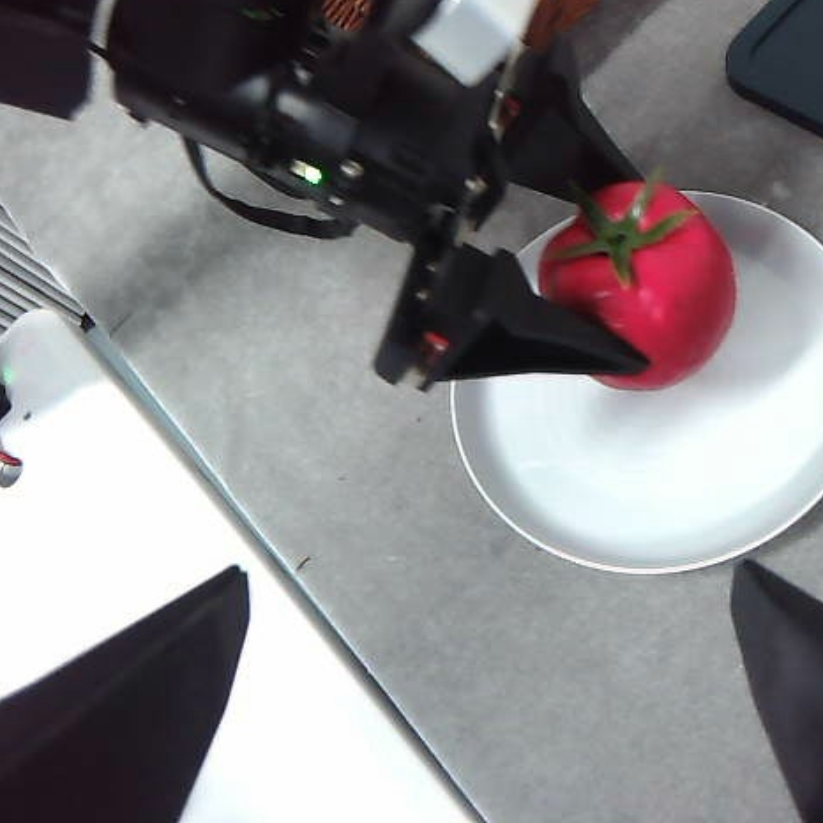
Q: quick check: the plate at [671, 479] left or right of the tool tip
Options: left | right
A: right
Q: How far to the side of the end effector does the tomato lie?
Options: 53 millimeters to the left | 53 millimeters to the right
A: 53 millimeters to the right
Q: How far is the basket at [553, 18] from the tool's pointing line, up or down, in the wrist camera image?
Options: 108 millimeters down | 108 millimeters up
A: 108 millimeters up
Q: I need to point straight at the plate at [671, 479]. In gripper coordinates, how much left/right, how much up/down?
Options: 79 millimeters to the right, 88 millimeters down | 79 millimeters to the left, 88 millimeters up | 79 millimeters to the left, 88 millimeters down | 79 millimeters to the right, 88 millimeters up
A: 79 millimeters to the right, 88 millimeters down
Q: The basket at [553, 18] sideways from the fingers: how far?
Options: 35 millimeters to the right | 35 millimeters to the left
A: 35 millimeters to the right
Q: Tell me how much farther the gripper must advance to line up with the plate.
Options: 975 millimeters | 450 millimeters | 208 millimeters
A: 208 millimeters
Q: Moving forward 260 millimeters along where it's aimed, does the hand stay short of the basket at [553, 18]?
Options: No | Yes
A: Yes
